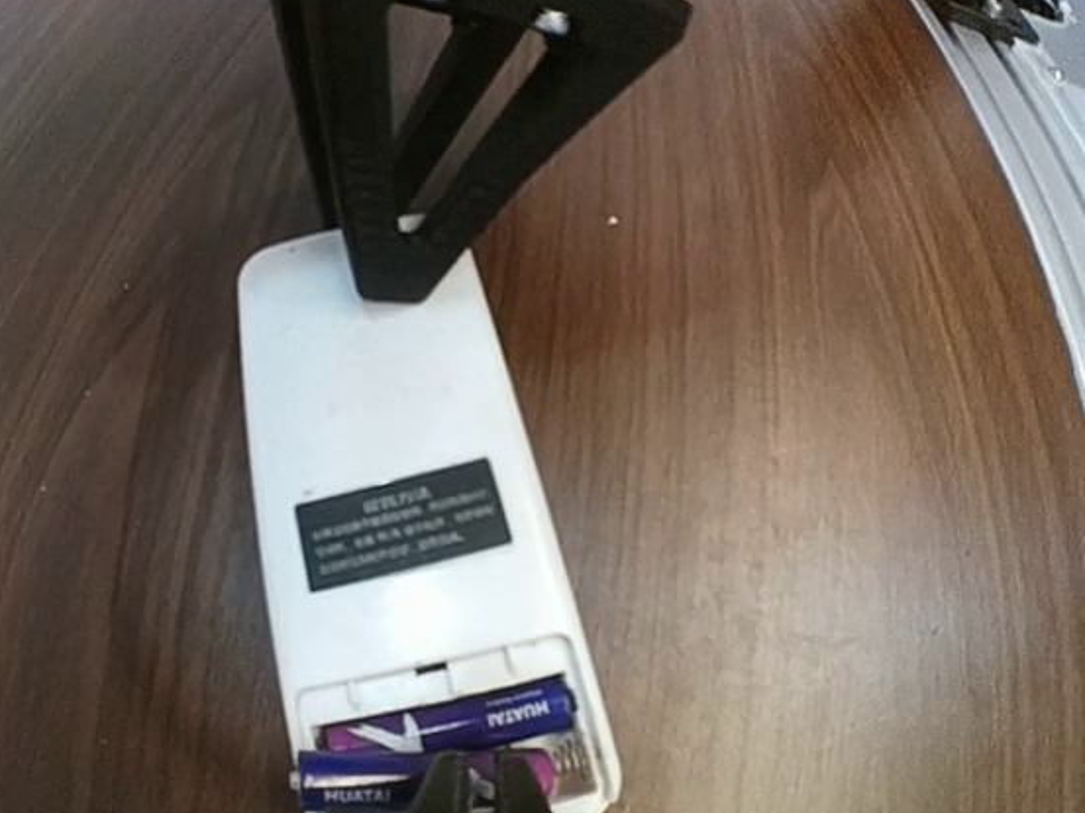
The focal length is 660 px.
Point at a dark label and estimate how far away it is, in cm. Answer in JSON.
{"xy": [442, 515], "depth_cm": 11.6}
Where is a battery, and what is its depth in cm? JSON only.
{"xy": [503, 717], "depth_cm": 10.0}
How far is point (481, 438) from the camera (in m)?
0.12
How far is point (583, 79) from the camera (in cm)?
9.8
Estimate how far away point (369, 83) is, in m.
0.09
